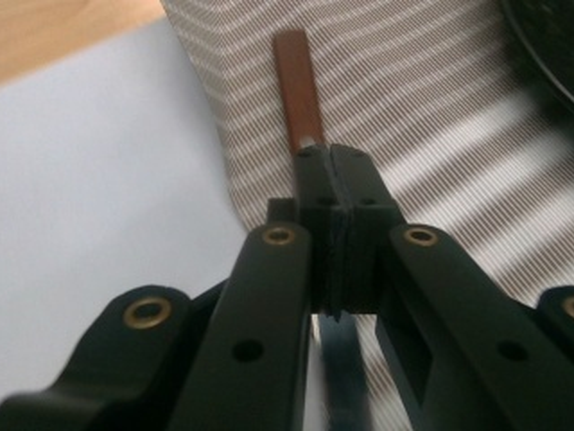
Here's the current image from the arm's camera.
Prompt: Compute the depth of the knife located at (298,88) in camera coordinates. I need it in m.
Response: The depth is 0.163 metres.

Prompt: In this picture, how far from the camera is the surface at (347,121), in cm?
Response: Close to 16.2 centimetres.

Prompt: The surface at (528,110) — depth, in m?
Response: 0.160 metres, roughly.

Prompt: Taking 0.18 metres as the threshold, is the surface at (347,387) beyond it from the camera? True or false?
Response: False

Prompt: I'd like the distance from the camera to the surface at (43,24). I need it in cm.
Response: Roughly 19.7 centimetres.

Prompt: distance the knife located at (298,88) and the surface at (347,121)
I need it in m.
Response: It's about 0.024 metres.

